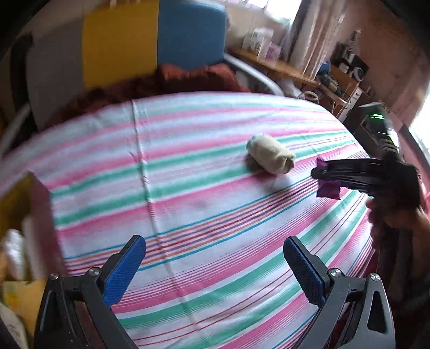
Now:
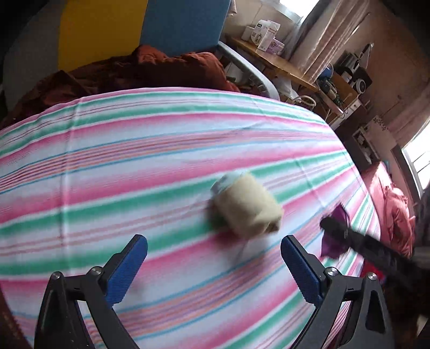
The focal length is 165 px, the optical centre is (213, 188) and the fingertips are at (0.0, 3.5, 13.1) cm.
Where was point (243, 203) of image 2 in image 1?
[267, 148]
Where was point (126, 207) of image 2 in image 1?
[191, 159]
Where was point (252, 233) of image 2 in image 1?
[276, 167]
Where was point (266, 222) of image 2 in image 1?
[284, 157]
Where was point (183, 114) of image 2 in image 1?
[216, 108]
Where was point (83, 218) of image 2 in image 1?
[159, 167]
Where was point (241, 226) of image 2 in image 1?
[268, 162]
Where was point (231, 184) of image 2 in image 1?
[258, 139]
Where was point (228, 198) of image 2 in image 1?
[257, 147]
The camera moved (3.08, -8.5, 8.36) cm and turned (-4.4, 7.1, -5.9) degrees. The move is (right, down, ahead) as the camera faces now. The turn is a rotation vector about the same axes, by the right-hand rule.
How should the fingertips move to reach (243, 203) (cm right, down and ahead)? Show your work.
Match in image 1: (267, 148)
Lens distortion: small
Without the rotation = (267, 148) rotated by (4.4, -7.1, 5.9) degrees = (250, 141)
Shift in y = 141 - 203 = -62 px
Pixels from centre = 141 - 188 = -47 px
Depth = (focal length * move down - pixels from centre * move ahead) / shift = (165 * (-8.5) - (-47) * 8.36) / (-62) = (-1402.5 - (-392.92)) / (-62) = -1009.58 / (-62) = 16.3 cm
Right of the camera = (x - centre x) * depth / focal length = (243 - 213) * 16.3 / 165 = 3.0 cm
Down from the camera = (y - centre y) * depth / focal length = (203 - 188) * 16.3 / 165 = 1.5 cm
From the fingertips = (right, down, depth) - fingertips = (3.0, 1.5, 16.3) - (0.0, 3.5, 13.1) = (3.0, -2.0, 3.2) cm
Between the fingers? no
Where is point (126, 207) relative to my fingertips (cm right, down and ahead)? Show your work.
Match in image 1: (191, 159)
Lens distortion: large, but it has little effect on this depth
Without the rotation = (191, 159) rotated by (4.4, -7.1, 5.9) degrees = (173, 142)
Shift in y = 142 - 207 = -65 px
Pixels from centre = 142 - 188 = -46 px
Depth = (focal length * move down - pixels from centre * move ahead) / shift = (165 * (-8.5) - (-46) * 8.36) / (-65) = (-1402.5 - (-384.56)) / (-65) = -1017.94 / (-65) = 15.7 cm
Right of the camera ~ -9.2 cm
Down from the camera ~ 2.0 cm
From the fingertips = (right, down, depth) - fingertips = (-9.2, 2.0, 15.7) - (0.0, 3.5, 13.1) = (-9.2, -1.5, 2.6) cm
Between the fingers? no
